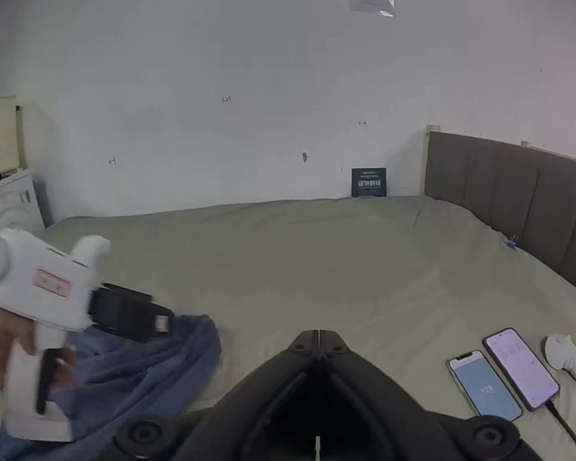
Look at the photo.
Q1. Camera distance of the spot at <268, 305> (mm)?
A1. It's 474mm away.

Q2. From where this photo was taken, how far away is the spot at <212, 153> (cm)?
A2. It's about 107.2cm away.

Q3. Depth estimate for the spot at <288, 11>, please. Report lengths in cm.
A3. Around 82.3cm.

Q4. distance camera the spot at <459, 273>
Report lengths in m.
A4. That's 0.471m.

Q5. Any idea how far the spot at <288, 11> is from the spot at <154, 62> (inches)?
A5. Straight line: 25.4in.

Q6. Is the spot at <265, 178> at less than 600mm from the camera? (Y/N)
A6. N

